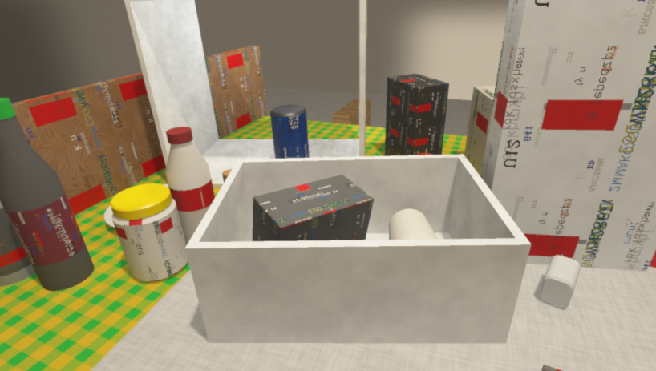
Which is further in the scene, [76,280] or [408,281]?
[76,280]

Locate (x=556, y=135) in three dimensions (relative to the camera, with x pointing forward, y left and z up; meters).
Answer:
(0.411, -0.243, 0.053)

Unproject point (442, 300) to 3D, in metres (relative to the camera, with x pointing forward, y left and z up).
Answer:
(0.358, -0.107, -0.108)

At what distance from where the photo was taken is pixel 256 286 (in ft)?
1.169

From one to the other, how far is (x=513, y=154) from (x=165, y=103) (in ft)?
1.867

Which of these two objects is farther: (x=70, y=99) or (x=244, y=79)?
(x=244, y=79)

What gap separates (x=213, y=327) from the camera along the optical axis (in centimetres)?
38.2

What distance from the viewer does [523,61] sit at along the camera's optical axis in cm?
38.3

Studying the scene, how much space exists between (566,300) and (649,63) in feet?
0.814

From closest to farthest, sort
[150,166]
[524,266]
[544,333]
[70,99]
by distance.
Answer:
[524,266] < [544,333] < [70,99] < [150,166]

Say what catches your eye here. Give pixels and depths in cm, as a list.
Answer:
- bottle (188, 179): 47.4 cm
- can (289, 131): 68.1 cm
- box (415, 114): 67.5 cm

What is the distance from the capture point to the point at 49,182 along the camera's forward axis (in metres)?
0.431

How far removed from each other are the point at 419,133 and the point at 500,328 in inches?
15.61

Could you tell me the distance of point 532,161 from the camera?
16.83 inches

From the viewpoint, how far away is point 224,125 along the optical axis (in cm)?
95.6

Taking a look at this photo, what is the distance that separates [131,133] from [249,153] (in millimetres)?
233

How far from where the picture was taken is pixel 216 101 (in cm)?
91.5

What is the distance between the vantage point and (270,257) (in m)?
0.340
